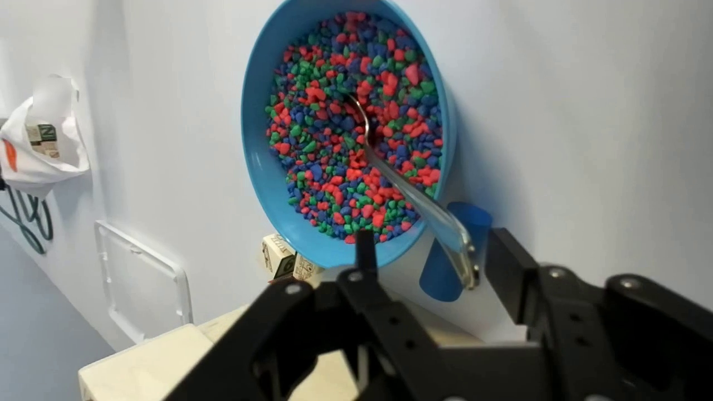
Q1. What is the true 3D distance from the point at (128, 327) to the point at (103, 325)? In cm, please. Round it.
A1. 22

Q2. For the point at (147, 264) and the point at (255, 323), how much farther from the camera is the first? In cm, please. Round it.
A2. 57

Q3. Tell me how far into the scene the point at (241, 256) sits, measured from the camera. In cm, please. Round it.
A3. 49

